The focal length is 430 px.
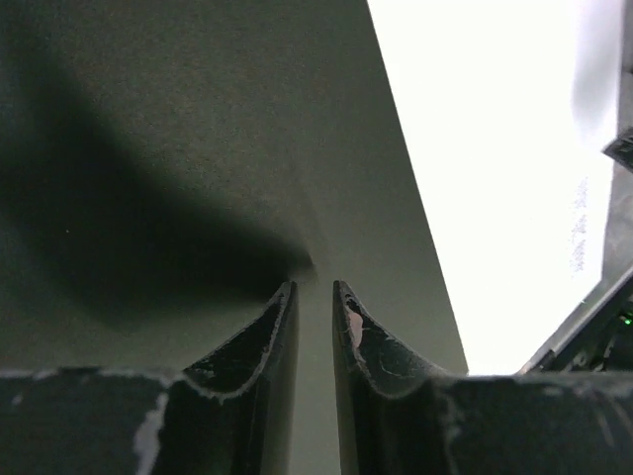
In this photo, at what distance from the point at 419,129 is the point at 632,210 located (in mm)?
254

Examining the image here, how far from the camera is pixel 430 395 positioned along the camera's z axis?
3.4 centimetres

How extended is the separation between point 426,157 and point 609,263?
0.821 feet

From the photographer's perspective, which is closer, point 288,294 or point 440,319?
point 288,294

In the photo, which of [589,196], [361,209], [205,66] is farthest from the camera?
[589,196]

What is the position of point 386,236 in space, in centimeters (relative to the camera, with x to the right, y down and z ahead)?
(2.8, -0.1, 17.5)

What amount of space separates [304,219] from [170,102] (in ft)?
0.190

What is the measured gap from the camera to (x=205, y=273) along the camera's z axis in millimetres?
134

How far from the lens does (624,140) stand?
0.179 m

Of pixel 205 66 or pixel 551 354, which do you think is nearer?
pixel 205 66

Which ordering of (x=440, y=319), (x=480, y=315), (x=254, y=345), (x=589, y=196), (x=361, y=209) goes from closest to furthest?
(x=254, y=345)
(x=361, y=209)
(x=440, y=319)
(x=480, y=315)
(x=589, y=196)

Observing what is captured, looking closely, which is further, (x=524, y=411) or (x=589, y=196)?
(x=589, y=196)

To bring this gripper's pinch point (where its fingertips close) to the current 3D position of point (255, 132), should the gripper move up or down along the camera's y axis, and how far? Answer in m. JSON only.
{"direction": "up", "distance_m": 0.050}

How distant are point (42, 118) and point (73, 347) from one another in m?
0.063

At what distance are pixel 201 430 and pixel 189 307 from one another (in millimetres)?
100

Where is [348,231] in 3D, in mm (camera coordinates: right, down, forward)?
(12, -2, 162)

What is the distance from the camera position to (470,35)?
16.2 centimetres

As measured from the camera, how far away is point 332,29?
12.9 centimetres

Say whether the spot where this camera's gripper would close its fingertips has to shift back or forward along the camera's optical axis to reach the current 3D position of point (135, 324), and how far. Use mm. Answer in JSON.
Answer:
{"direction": "back", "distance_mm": 22}

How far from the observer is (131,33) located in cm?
10.1

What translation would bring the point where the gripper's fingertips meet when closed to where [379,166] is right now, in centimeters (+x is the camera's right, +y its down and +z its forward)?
(2.4, -4.5, 1.0)

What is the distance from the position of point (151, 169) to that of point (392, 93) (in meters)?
0.086

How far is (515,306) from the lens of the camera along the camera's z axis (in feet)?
0.862

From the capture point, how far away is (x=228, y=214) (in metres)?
0.132

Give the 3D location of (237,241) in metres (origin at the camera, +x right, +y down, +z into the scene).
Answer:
(-0.025, 0.001, 0.137)

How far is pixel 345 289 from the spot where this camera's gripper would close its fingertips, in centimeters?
1.8

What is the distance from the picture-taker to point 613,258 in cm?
33.0
